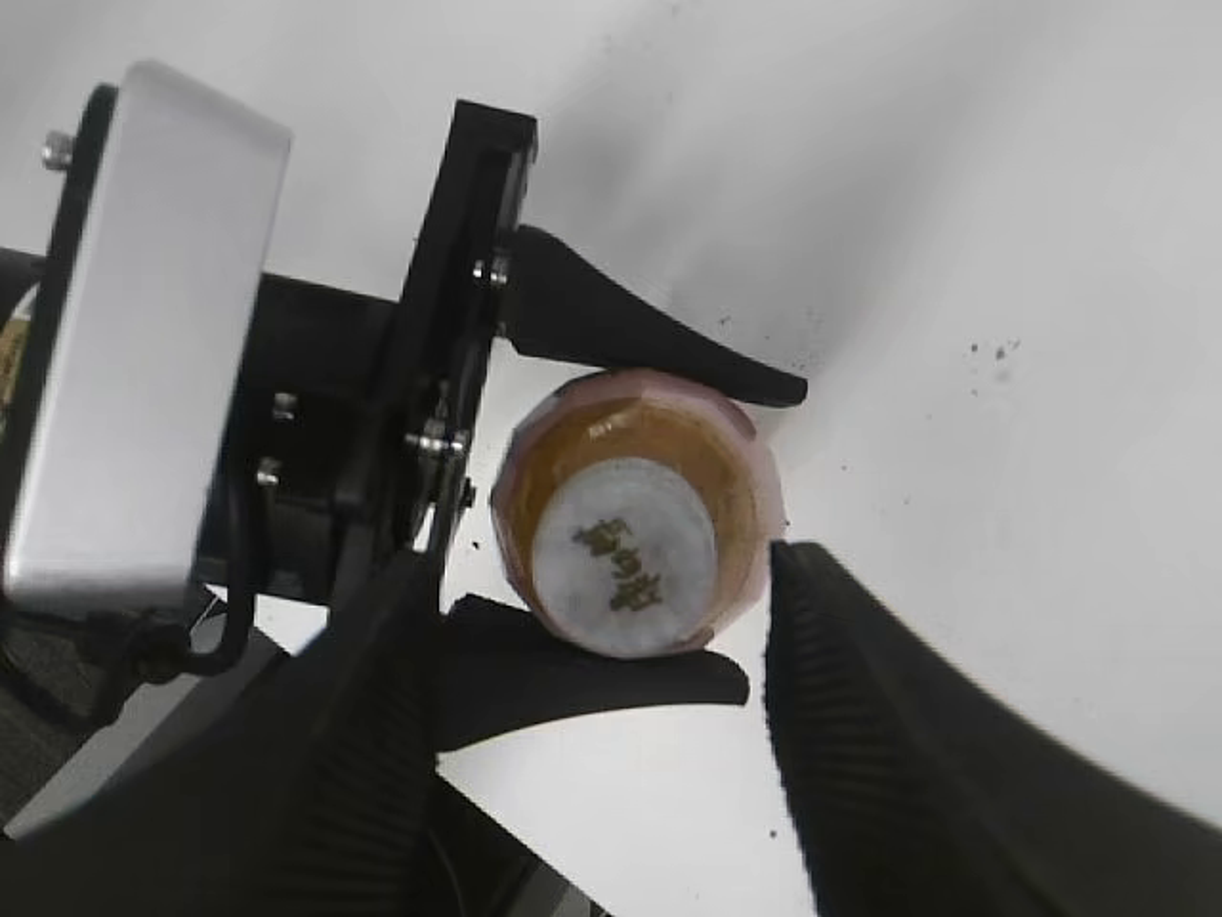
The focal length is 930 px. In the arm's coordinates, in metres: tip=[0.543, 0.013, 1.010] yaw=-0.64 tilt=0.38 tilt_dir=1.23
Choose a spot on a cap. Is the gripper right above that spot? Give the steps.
Cap: pixel (627, 541)
Spot straight below the gripper: (618, 588)
Error right in the image ≈ 0.001 m
Error up in the image ≈ 0.007 m
Image right, in the arm's axes = (cos(yaw), sin(yaw)) = (cos(-0.64), sin(-0.64)) = (0.802, -0.597)
Image up, in the arm's axes = (-sin(yaw), cos(yaw)) = (0.597, 0.802)
Move = error right × image right + error up × image up = 0.001 × (0.802, -0.597) + 0.007 × (0.597, 0.802) = (0.005, 0.005) m
Goal = tip + move = (0.543, 0.013) + (0.005, 0.005) = (0.548, 0.018) m
Distance to move = √(0.005² + 0.005²) = 0.007 m
Lined up (within 0.02 m)? 0.007 < 0.02, so yes
